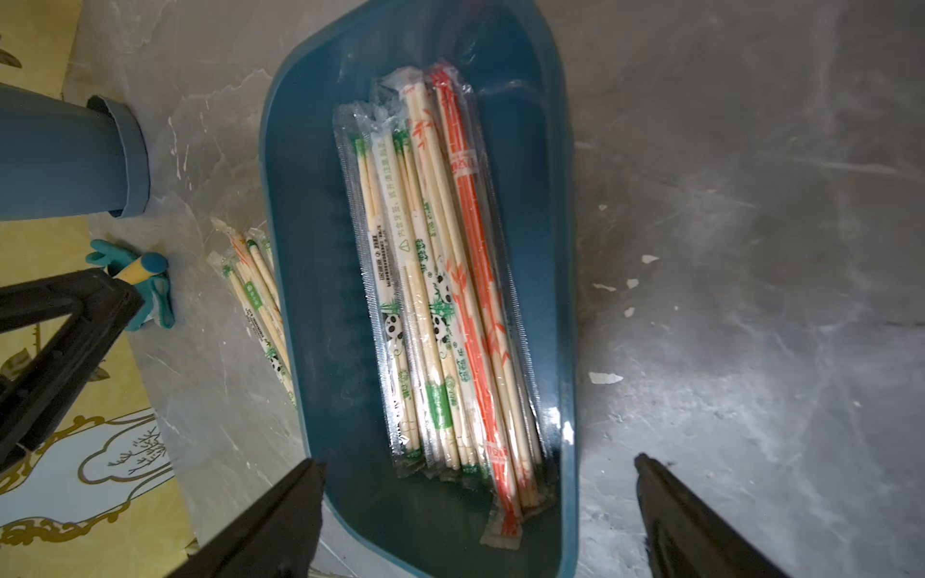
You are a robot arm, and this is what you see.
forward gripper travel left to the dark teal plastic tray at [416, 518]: 2.1 in
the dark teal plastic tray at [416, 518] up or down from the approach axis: down
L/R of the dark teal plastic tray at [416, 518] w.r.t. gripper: left
